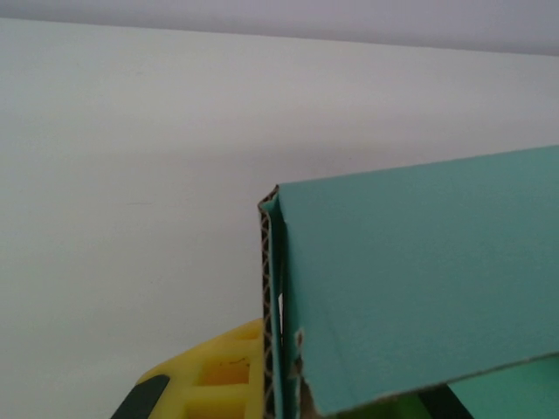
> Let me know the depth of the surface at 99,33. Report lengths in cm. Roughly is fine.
40 centimetres
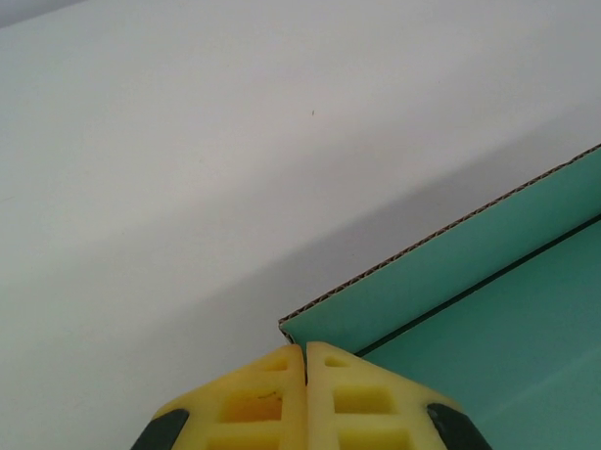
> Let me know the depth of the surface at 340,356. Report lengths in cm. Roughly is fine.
8 centimetres
